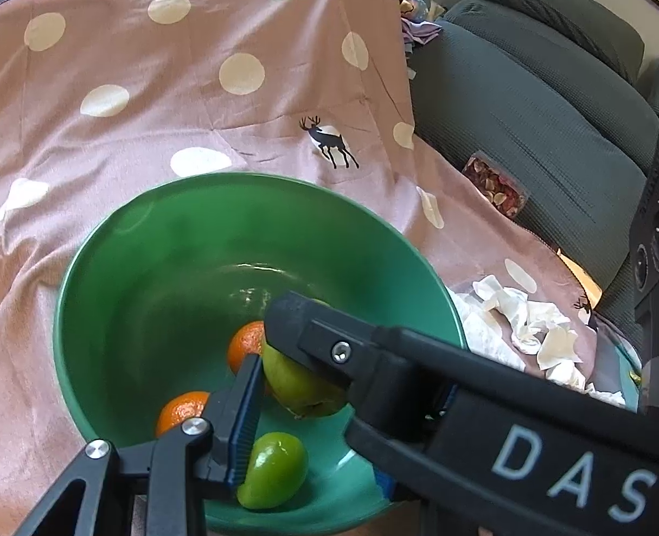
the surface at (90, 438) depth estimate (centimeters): 8
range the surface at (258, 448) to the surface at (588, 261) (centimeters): 60
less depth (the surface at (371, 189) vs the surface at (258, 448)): surface at (258, 448)
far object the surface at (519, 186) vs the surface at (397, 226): surface at (519, 186)
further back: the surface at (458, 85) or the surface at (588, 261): surface at (458, 85)
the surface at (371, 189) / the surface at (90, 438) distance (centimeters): 41
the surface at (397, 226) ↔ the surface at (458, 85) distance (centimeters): 43
